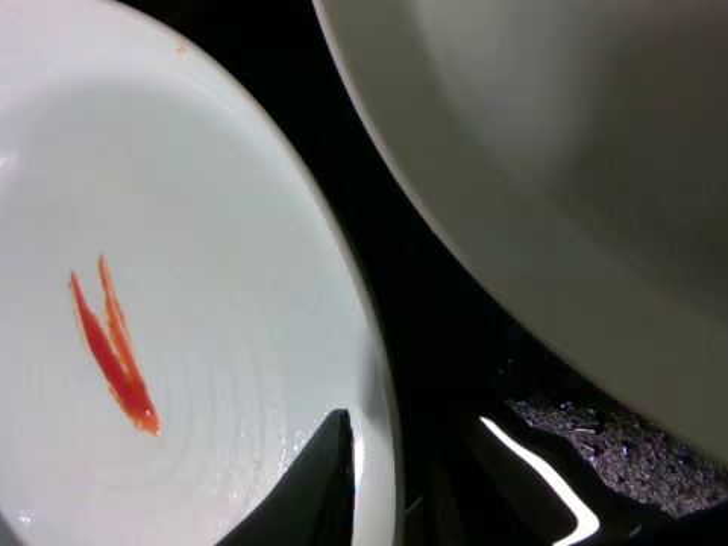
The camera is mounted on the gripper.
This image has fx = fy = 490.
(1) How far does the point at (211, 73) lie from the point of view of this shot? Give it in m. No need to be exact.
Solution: 0.10
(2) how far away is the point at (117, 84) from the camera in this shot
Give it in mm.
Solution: 115
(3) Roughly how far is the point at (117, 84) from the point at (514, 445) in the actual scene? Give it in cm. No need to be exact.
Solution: 12
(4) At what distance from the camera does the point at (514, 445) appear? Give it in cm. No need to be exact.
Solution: 10
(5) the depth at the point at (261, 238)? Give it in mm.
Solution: 105
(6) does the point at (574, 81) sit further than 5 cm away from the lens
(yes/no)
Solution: yes
